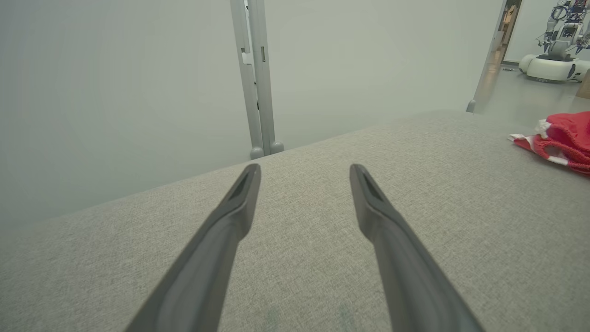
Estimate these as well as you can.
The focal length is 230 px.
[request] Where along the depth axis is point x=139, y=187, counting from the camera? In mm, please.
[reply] approximately 545 millimetres
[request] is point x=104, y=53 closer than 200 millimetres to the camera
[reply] no
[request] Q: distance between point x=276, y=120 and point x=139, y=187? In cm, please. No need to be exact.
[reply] approximately 39 centimetres
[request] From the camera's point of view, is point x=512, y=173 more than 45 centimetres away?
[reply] no
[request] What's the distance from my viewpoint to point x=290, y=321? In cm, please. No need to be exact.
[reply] approximately 14 centimetres
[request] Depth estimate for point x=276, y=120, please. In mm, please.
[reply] approximately 648 millimetres
